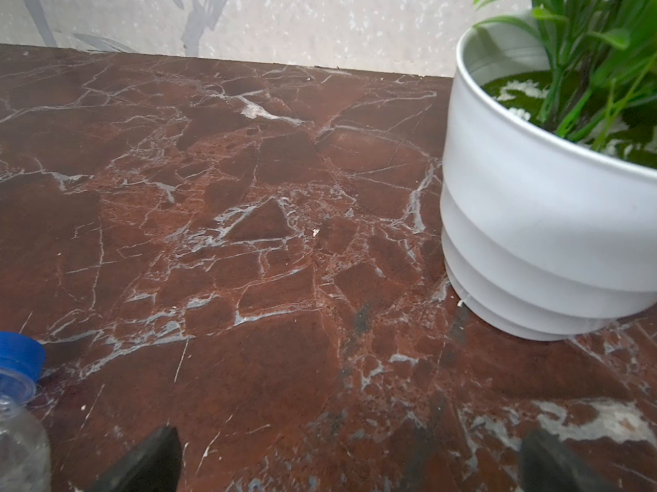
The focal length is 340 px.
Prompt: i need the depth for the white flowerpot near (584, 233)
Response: Approximately 10.7cm.

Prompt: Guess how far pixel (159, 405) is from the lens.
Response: Approximately 17.0cm.

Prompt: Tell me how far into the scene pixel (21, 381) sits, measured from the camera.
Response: Approximately 15.9cm.

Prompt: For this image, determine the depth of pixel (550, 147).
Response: Approximately 9.7cm.

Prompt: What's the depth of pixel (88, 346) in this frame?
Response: Approximately 19.2cm.

